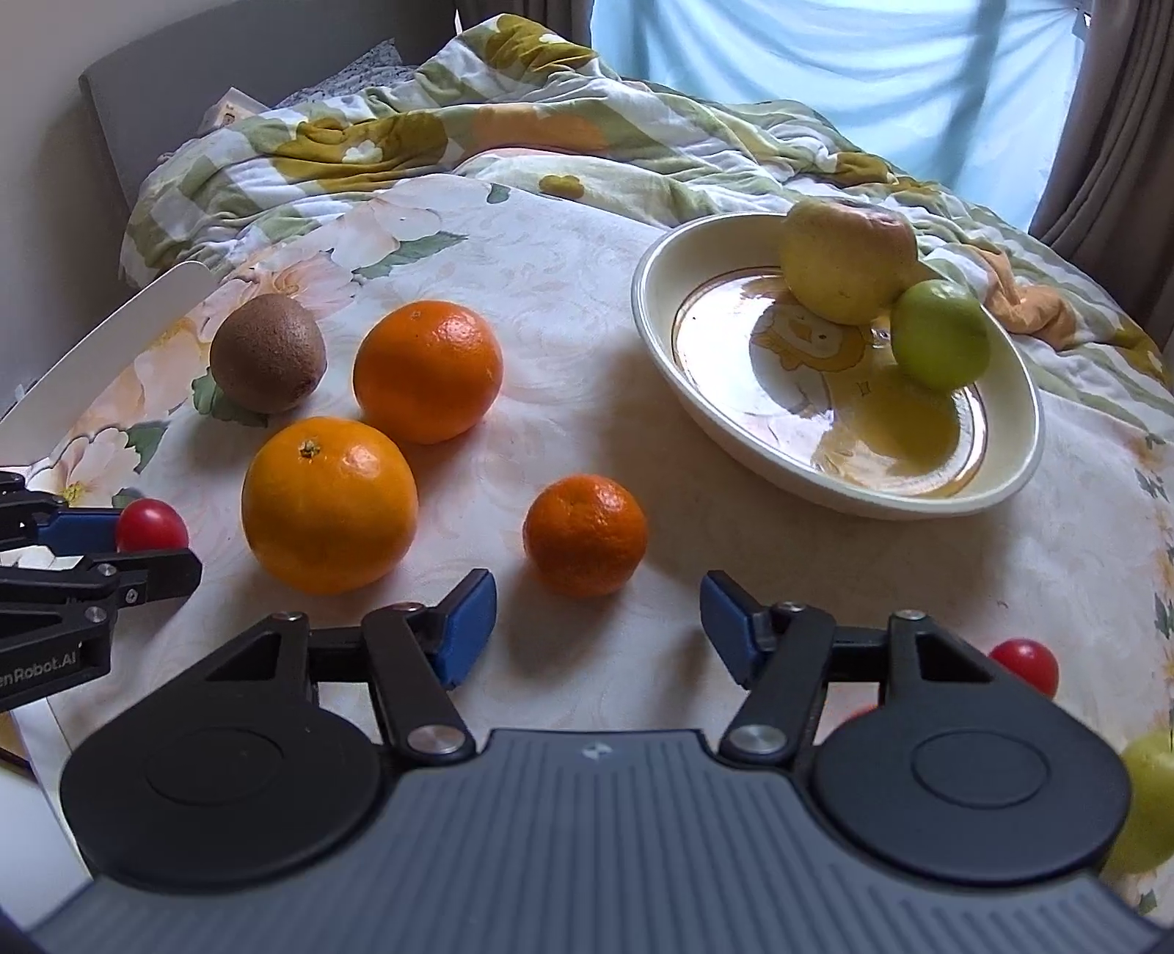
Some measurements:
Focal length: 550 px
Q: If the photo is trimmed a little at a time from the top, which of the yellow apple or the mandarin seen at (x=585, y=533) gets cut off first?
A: the yellow apple
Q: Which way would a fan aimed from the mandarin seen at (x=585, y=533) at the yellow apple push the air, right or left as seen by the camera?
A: right
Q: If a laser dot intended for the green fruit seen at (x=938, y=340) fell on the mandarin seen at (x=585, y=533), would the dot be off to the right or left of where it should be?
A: left
